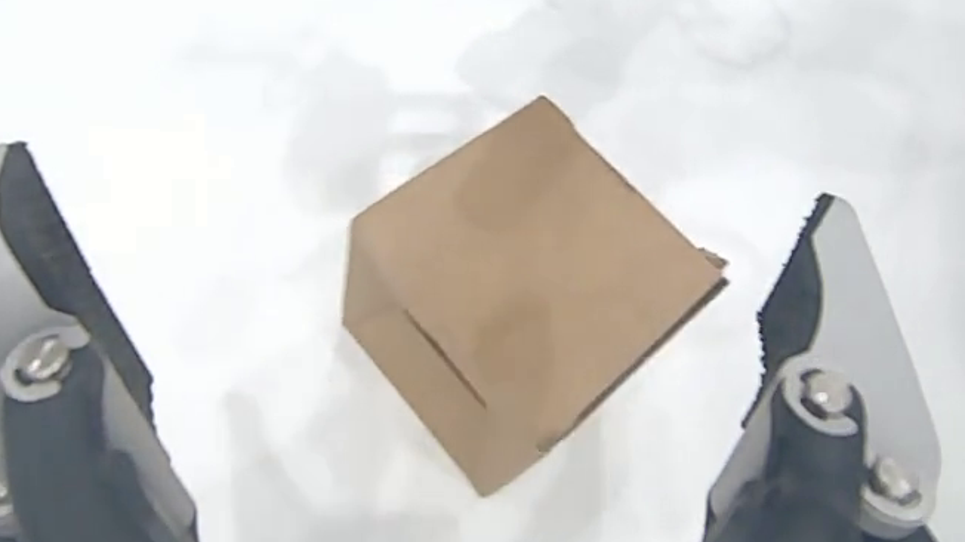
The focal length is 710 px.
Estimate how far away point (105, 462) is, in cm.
7.6
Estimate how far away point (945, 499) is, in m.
0.27
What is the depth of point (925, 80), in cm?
39.4
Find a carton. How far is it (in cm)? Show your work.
Position in the image: (523, 293)
Opposite edges: (430, 166), (611, 391)
Apparent span = sqrt((611 - 430)**2 + (391 - 166)**2) = 289 px
Physical span ~ 7.8 cm
Depth = focal length * physical span / apparent span = 710 * 7.8 / 289 = 19.2 cm
